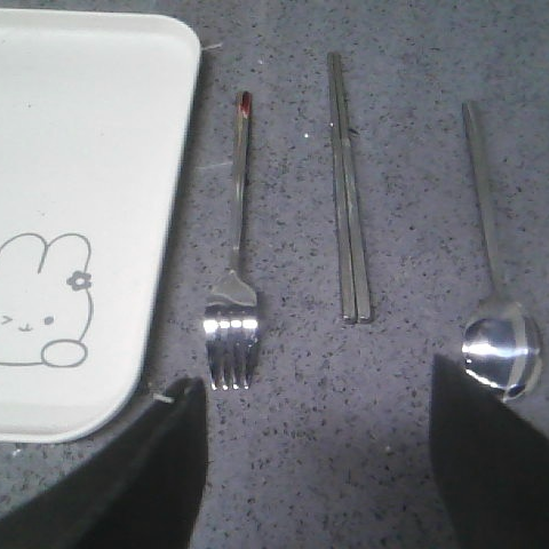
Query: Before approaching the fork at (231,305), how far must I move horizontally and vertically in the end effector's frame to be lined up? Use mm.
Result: Move the gripper 42 mm left and 44 mm down.
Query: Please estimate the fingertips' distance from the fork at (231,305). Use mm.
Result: 160 mm.
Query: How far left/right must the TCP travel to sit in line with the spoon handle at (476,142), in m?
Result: Around 0.091 m right.
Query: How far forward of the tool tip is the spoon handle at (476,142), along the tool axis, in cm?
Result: Something like 23.5 cm.
